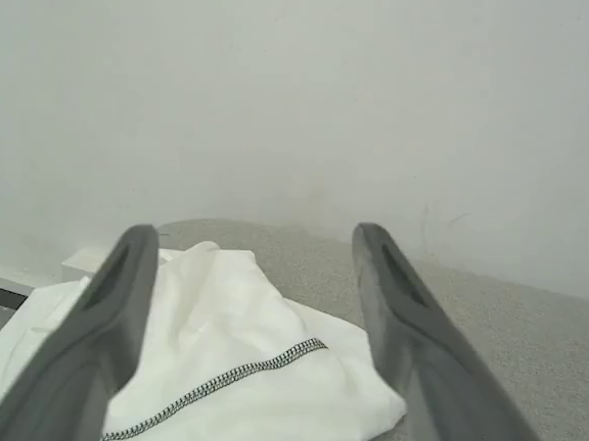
Q: Has point (119, 216) got more than 200 cm of space between it and the camera?
(A) Yes (B) No
A: (B)
Q: Between point (569, 234) and point (331, 374), which is nearer the lens?
(A) point (569, 234) (B) point (331, 374)
A: (B)
Q: What's the distance to point (37, 391) from the camera position?
(A) 4 cm (B) 7 cm
A: (B)
